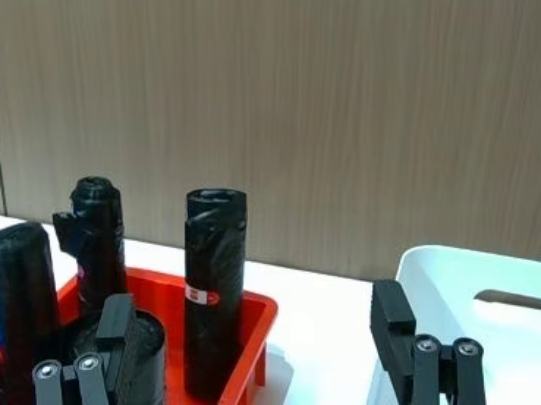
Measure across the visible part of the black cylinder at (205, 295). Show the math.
True size ≈ 4.2 cm
Edge pixels: (185, 295), (241, 295)
Size in the image = 241 - 185 = 56 px
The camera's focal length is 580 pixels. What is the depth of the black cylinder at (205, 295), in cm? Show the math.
Distance from the camera = focal length × true size / size in the image = 580 × 4.2 / 56 = 43.5 cm
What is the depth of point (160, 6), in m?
0.598
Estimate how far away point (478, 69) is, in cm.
51.9
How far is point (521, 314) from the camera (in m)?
0.442
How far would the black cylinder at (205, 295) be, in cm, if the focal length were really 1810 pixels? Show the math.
Distance from the camera = focal length × true size / size in the image = 1810 × 4.2 / 56 = 135.8 cm
